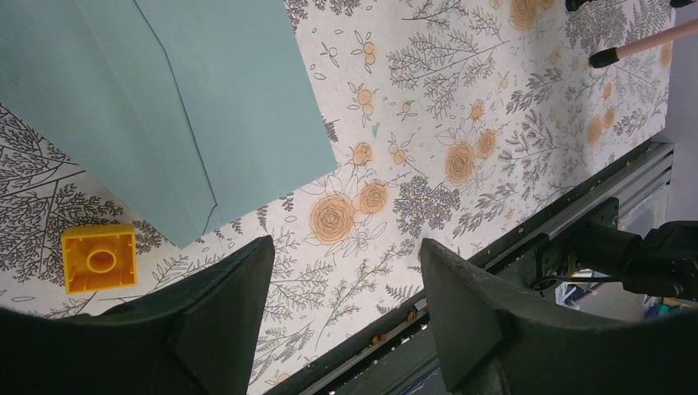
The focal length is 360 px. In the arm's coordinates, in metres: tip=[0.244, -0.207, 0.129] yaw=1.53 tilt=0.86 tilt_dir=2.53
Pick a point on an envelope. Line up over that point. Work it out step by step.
Envelope: pixel (158, 84)
Where the gripper would land: (257, 200)
Error right in the image ~ -0.056 m
Error up in the image ~ 0.075 m
Image right, in the arm's axes = (cos(yaw), sin(yaw)) = (cos(1.53), sin(1.53)) = (0.041, 0.999)
Image up, in the arm's axes = (-sin(yaw), cos(yaw)) = (-0.999, 0.041)
Move = error right * image right + error up * image up = -0.056 * (0.041, 0.999) + 0.075 * (-0.999, 0.041) = (-0.077, -0.053) m
New position = tip + move = (0.244, -0.207) + (-0.077, -0.053) = (0.167, -0.260) m
Length of the move = sqrt((-0.077)**2 + (-0.053)**2) = 0.093 m
Lined up to begin with (within 0.02 m)? 0.093 >= 0.02, so no
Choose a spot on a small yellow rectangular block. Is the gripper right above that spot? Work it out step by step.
Small yellow rectangular block: pixel (98, 246)
Where the gripper would land: (257, 200)
Error right in the image ~ -0.093 m
Error up in the image ~ -0.013 m
Image right, in the arm's axes = (cos(yaw), sin(yaw)) = (cos(1.53), sin(1.53)) = (0.041, 0.999)
Image up, in the arm's axes = (-sin(yaw), cos(yaw)) = (-0.999, 0.041)
Move = error right * image right + error up * image up = -0.093 * (0.041, 0.999) + (-0.013) * (-0.999, 0.041) = (0.009, -0.093) m
New position = tip + move = (0.244, -0.207) + (0.009, -0.093) = (0.253, -0.300) m
Length of the move = sqrt(0.009**2 + (-0.093)**2) = 0.093 m
Lined up (within 0.02 m)? 0.093 >= 0.02, so no
